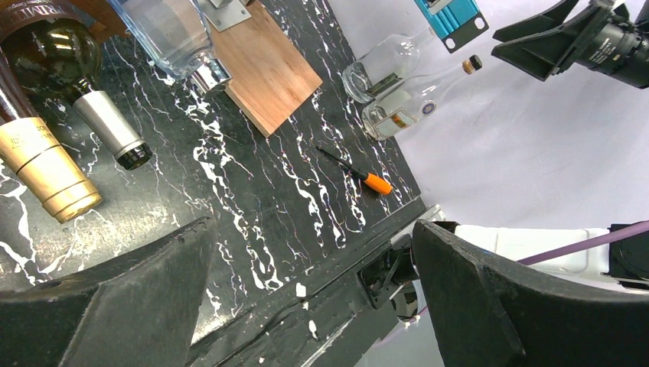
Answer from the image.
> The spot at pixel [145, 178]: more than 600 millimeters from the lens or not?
No
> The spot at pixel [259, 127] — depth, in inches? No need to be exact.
20
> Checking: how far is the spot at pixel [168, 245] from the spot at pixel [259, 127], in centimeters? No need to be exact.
43
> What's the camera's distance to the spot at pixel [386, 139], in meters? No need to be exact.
0.80
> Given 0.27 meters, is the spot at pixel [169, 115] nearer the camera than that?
No
